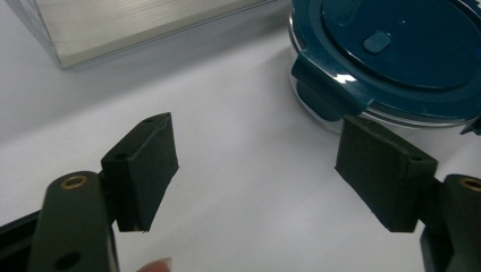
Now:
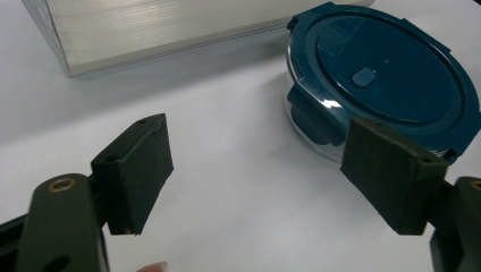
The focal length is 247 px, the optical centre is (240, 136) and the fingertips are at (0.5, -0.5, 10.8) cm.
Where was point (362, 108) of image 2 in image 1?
[376, 77]
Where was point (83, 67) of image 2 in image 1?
[75, 58]
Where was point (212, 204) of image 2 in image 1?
[218, 192]
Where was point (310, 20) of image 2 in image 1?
out of view
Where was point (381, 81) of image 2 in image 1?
[398, 44]
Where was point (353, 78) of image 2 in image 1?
[365, 44]
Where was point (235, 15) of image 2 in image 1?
out of view
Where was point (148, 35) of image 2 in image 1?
[139, 18]
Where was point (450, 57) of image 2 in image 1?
[478, 10]
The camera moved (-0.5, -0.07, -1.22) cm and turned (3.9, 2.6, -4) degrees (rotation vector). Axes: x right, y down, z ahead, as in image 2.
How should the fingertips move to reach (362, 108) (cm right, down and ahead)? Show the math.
Match in image 1: (376, 77)
Lens distortion: small
Without the rotation = (376, 77) rotated by (-3.9, -2.6, 4) degrees = (363, 105)
Shift in y = 105 − 108 = -3 px, too small to triangulate
Depth by eye ≈ 15.9 cm
Right of the camera = (x − centre x) × depth ÷ focal length = (362 − 240) × 15.9 ÷ 247 = 7.9 cm
Down from the camera = (y − centre y) × depth ÷ focal length = (108 − 136) × 15.9 ÷ 247 = -1.8 cm
From the fingertips = (right, down, depth) − fingertips = (7.9, -1.8, 15.9) − (0.5, -0.5, 10.8) = (7.4, -1.3, 5.1) cm
Would closing now pinch that exact spot? no
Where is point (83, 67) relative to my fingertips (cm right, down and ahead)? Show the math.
Match in image 1: (75, 58)
Lens distortion: small
Without the rotation = (75, 58) rotated by (-3.9, -2.6, 4) degrees = (67, 62)
Shift in x = 67 − 83 = -16 px
Pixels from centre = 67 − 240 = -173 px
Depth = (focal length × move right − pixels from centre × move ahead) ÷ shift = (247 × (-0.5) − (-173) × (-1.22)) ÷ (-16) = (-123.5 − 211.06) ÷ (-16) = -334.56 ÷ (-16) = 20.9 cm
Right of the camera ≈ -13.5 cm
Down from the camera ≈ -5.9 cm
From the fingertips = (right, down, depth) − fingertips = (-13.5, -5.9, 20.9) − (0.5, -0.5, 10.8) = (-14.0, -5.4, 10.1) cm
Would closing now pinch that exact spot? no
